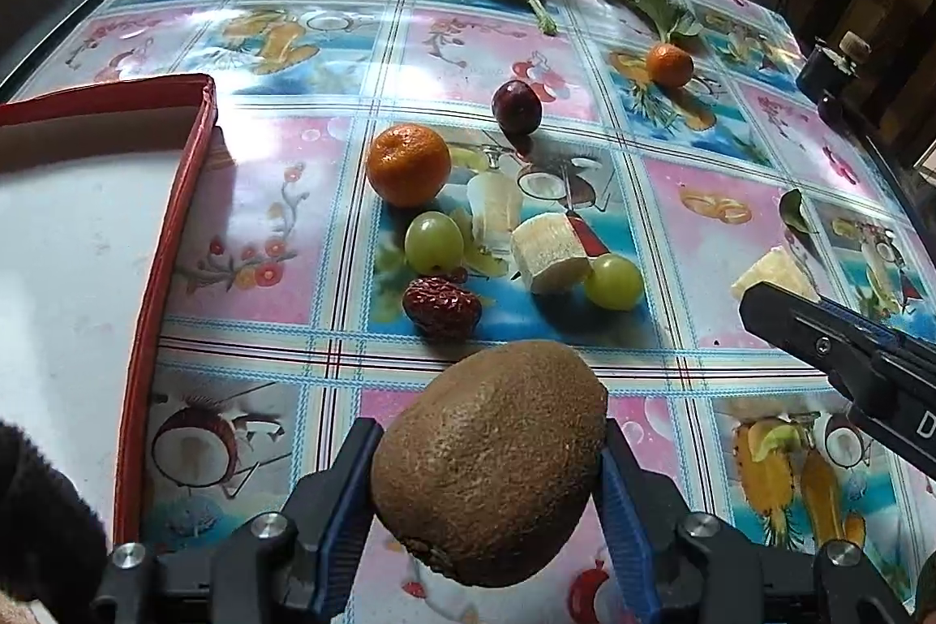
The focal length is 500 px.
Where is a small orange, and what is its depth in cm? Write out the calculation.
Pixel: (408, 162)
Endpoints: (366, 165), (451, 165)
Apparent size = 451 − 366 = 85 px
Physical size ≈ 3.6 cm
Distance from the camera = focal length × physical size ÷ apparent size = 500 × 3.6 ÷ 85 = 21.2 cm
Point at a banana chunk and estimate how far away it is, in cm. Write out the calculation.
Pixel: (547, 251)
Endpoints: (530, 218), (566, 289)
Apparent size = √((566 − 530)² + (289 − 218)²) = 80 px
Physical size ≈ 3.2 cm
Distance from the camera = focal length × physical size ÷ apparent size = 500 × 3.2 ÷ 80 = 20.0 cm
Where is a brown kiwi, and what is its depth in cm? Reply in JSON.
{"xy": [484, 470], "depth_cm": 9.1}
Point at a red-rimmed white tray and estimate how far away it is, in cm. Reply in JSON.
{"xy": [66, 229], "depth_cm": 17.5}
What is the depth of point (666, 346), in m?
0.210
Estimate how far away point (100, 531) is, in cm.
11.8
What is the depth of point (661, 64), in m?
0.322
